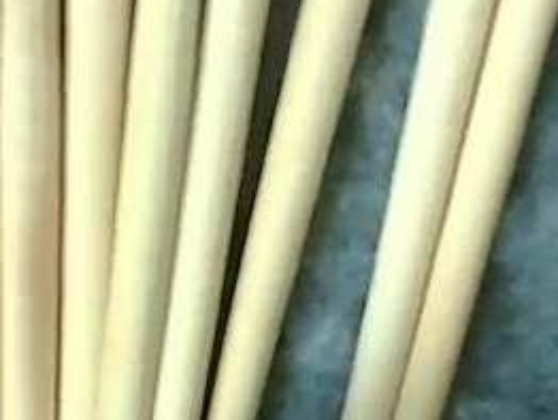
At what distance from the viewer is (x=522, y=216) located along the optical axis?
0.105 m

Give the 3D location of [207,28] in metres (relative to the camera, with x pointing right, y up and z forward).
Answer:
(-0.007, 0.018, 0.099)

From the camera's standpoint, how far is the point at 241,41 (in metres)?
0.098

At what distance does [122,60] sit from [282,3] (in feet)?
0.056

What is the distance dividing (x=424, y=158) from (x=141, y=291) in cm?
3.5

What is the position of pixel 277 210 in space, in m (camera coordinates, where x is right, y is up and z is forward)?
(0.000, 0.000, 0.106)

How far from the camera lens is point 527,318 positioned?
0.110 meters

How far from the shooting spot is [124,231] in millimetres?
108

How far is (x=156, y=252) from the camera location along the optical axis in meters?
0.108

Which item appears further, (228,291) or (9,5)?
(228,291)

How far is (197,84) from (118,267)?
0.023m

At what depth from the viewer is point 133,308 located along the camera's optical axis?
11.1 centimetres

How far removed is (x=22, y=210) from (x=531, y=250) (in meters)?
0.056

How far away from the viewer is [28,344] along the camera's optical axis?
0.113m

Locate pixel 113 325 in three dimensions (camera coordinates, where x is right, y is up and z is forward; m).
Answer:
(-0.019, -0.013, 0.113)

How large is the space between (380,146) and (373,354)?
24mm

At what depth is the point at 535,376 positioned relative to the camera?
0.114 m

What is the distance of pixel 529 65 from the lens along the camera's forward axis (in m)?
0.096

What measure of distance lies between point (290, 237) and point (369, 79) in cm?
1.9
